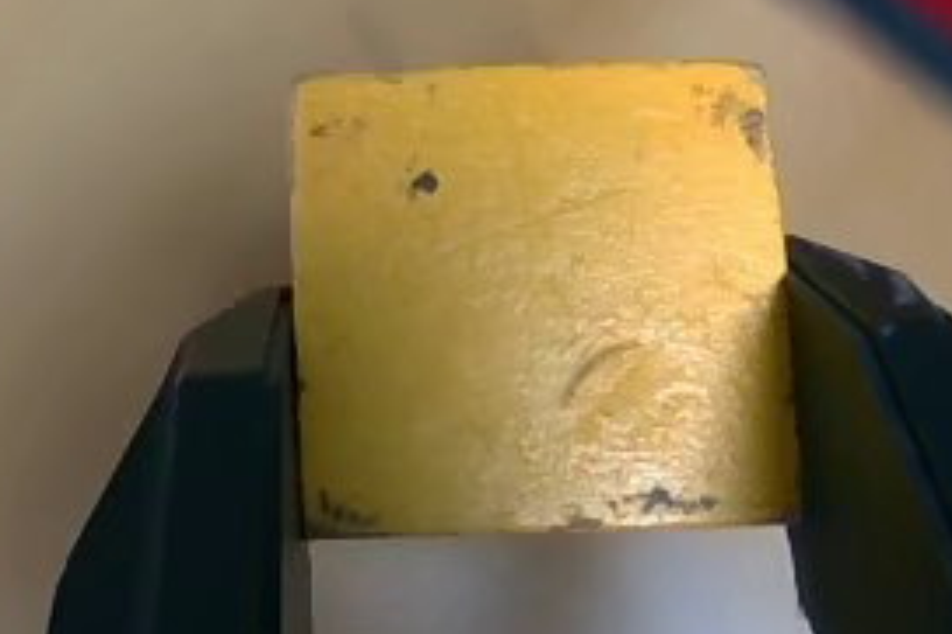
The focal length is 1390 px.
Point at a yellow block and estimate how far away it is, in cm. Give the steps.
Location: (537, 250)
Edge pixels: (295, 307), (777, 289)
Apparent span = sqrt((777 - 295)^2 + (307 - 289)^2) = 482 px
True span ≈ 4.0 cm
Depth = focal length * true span / apparent span = 1390 * 4.0 / 482 = 11.5 cm
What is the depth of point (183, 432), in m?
0.10
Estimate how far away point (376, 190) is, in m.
0.12
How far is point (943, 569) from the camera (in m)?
0.08
